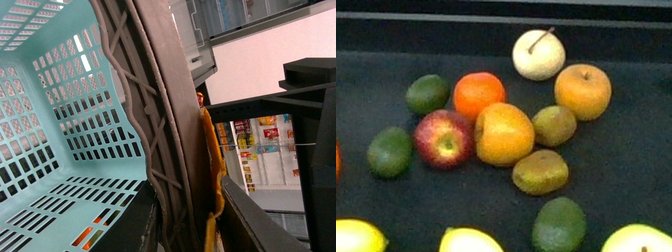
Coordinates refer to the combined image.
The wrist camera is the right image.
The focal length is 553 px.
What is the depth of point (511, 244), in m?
0.64
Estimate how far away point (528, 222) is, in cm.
66.5
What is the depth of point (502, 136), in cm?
73.1
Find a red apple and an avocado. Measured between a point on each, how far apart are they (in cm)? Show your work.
Red apple: at (443, 139), depth ≈ 72.6 cm
Avocado: at (558, 229), depth ≈ 60.1 cm
Offset across the image ≈ 15.5 cm
Depth offset = 72.6 - 60.1 = 12.5 cm
Distance = √(offset across the image² + depth offset²) = √(15.5² + 12.5²) = 19.9 cm
